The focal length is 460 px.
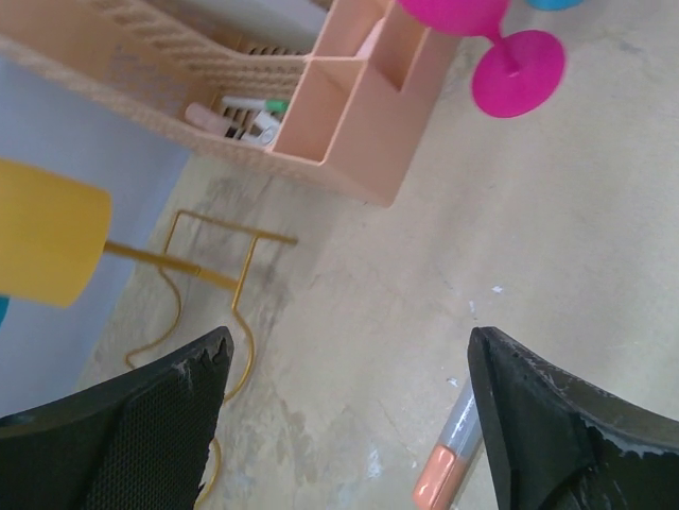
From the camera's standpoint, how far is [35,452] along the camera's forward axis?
0.213 ft

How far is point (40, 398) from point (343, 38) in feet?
2.070

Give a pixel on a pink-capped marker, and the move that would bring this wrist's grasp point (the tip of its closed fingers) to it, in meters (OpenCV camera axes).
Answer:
[447, 457], offset (0.062, 0.103, 0.135)

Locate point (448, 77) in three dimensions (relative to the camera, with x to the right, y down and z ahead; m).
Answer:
(0.094, -0.153, 0.386)

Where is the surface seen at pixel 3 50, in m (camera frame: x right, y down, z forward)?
(-0.286, -0.175, 0.419)

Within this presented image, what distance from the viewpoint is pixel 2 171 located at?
27.4 centimetres

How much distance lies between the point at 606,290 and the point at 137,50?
51.4 cm

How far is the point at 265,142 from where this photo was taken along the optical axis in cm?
46.9

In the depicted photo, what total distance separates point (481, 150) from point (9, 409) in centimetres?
68.5

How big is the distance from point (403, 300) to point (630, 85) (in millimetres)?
218

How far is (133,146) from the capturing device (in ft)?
1.981

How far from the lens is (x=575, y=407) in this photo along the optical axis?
0.079 meters

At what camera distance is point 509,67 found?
33.6 centimetres

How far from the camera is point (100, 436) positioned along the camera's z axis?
79mm

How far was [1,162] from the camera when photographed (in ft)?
0.923

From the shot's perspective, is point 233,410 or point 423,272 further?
point 233,410

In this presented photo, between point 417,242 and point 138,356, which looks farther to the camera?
point 138,356

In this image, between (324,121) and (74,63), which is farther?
(74,63)
